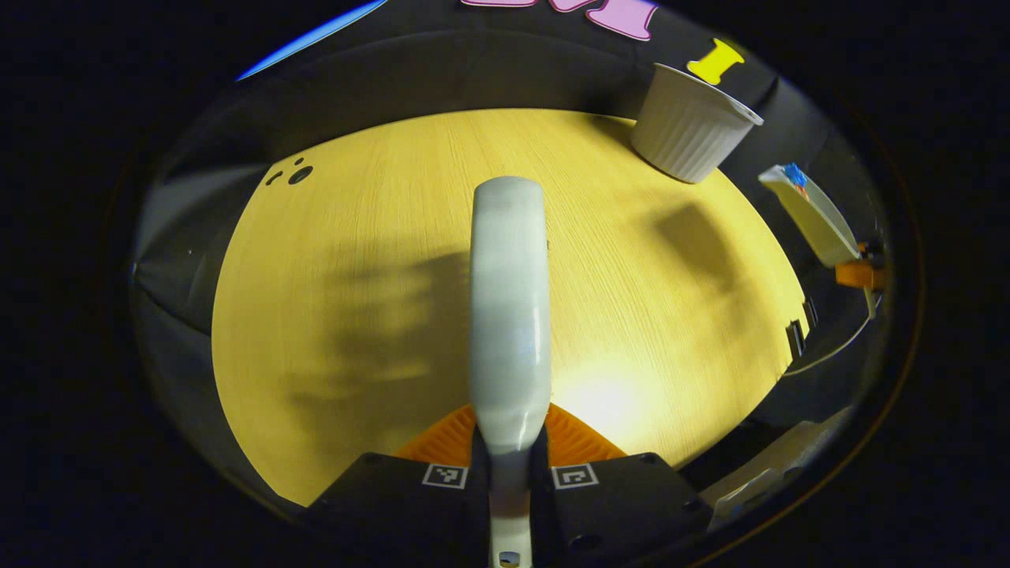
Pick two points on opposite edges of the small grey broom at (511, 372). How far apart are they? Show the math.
True span ~ 3.1 cm
Opposite edges: (469, 372), (551, 372)
Span in the image = 551 - 469 = 82 px
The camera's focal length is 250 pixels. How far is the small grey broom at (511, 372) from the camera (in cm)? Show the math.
Distance from the camera = focal length * true span / span in the image = 250 * 3.1 / 82 = 9.5 cm
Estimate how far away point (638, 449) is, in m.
0.15
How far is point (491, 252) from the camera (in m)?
0.10
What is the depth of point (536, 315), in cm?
9.5
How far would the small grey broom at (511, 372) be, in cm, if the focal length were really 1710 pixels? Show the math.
Distance from the camera = focal length * true span / span in the image = 1710 * 3.1 / 82 = 64.6 cm
